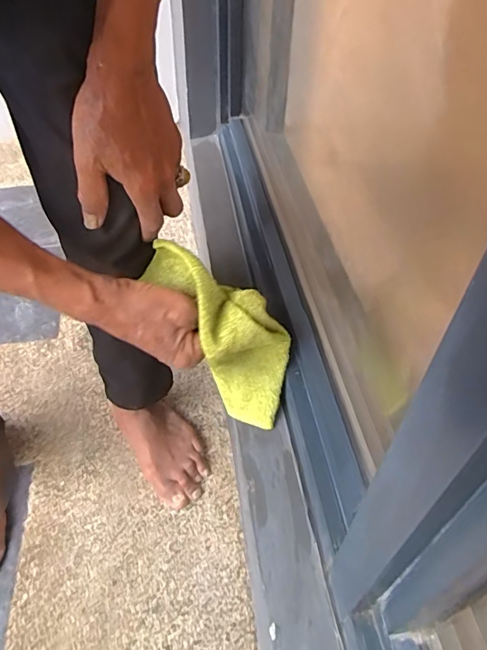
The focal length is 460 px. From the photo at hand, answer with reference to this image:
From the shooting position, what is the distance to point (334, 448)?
400mm

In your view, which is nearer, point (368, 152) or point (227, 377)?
point (227, 377)

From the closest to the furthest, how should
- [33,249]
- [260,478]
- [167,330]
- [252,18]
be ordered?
[33,249] < [167,330] < [260,478] < [252,18]

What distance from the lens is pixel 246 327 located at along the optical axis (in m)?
0.406

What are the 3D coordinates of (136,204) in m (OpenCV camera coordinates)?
(-0.094, -0.105, 0.398)

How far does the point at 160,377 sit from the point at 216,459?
0.154 m

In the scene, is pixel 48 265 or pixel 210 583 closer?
pixel 48 265

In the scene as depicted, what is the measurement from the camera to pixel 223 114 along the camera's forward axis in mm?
831

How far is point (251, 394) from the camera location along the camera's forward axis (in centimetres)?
47.6

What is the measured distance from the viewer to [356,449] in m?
0.394

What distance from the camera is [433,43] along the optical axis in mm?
467

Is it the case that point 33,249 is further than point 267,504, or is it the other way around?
point 267,504

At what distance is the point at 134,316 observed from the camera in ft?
1.246

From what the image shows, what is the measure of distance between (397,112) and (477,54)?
0.140 metres

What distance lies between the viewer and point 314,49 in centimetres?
73.4

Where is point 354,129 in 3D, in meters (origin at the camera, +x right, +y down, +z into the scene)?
(0.158, -0.279, 0.658)

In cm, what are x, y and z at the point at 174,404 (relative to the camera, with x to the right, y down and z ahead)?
(-11.7, 13.3, 78.2)

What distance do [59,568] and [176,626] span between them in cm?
17.3

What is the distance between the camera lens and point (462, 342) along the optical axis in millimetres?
162

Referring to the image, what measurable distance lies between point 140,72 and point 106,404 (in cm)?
57.2

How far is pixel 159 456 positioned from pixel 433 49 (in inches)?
23.99

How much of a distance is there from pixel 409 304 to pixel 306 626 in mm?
354

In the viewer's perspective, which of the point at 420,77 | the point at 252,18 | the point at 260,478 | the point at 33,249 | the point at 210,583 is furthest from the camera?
the point at 252,18
